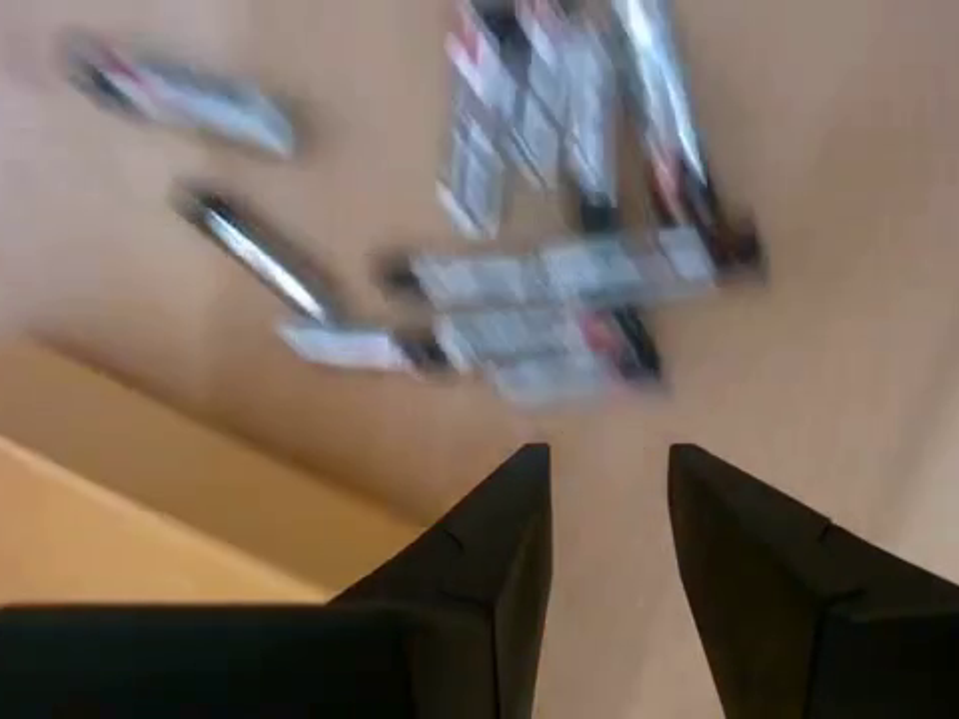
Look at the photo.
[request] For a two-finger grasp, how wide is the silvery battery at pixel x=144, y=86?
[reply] 0.014 metres wide.
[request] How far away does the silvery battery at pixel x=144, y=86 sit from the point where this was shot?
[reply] The silvery battery at pixel x=144, y=86 sits about 0.155 metres away.
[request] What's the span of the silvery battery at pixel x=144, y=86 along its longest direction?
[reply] It comes to about 0.058 metres.
